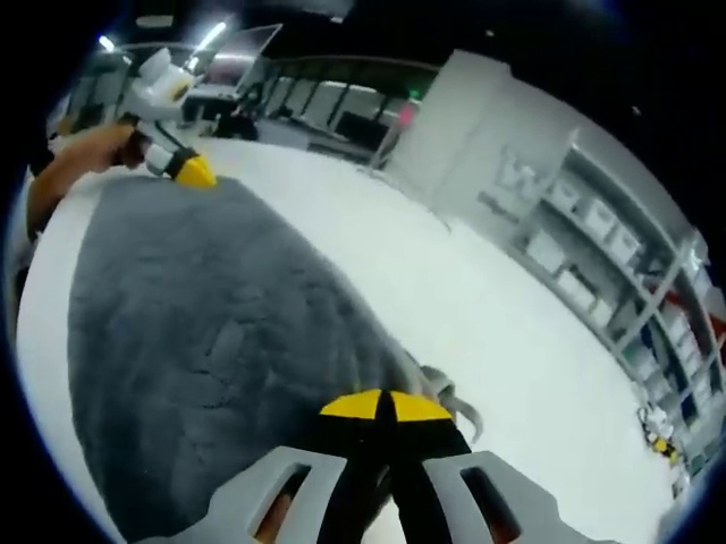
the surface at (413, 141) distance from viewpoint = 94.0 inches
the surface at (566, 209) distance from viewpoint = 60.4 inches
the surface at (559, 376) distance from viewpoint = 10.5 inches
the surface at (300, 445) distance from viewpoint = 2.4 inches
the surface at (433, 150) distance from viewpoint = 90.8 inches
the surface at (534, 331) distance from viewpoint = 14.0 inches
